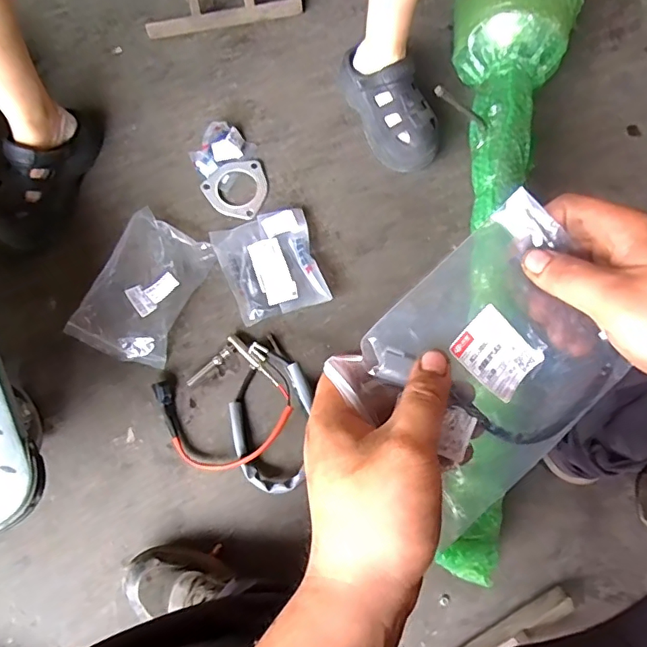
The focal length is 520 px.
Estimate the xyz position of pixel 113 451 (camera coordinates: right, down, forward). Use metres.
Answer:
(-0.304, 0.185, 0.752)

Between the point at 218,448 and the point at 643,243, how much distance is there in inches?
24.41

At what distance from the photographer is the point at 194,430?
2.489ft

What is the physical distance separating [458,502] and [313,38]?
0.859 m

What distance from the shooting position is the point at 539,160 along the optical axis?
2.699 feet

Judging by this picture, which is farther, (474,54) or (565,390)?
(474,54)

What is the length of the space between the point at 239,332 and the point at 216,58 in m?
0.546

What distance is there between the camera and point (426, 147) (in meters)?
0.826

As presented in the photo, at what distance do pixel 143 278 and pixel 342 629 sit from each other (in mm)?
656

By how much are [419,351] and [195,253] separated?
60.8 centimetres

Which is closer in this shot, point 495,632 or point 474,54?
point 495,632

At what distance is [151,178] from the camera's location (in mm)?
897

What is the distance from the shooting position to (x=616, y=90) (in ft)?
3.052

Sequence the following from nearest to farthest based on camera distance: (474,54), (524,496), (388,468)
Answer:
(388,468) → (524,496) → (474,54)

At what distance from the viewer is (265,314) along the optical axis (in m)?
0.802

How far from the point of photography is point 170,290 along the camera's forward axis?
2.592ft

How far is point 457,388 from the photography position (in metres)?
0.313

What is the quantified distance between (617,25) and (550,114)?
301 millimetres

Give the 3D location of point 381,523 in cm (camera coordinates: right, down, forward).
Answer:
(2.7, 9.4, 24.4)

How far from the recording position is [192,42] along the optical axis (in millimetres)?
984

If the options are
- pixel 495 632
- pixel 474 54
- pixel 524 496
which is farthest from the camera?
pixel 474 54

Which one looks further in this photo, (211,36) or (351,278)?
(211,36)

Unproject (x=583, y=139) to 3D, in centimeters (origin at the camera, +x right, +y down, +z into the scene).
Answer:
(43.1, -30.6, 86.3)
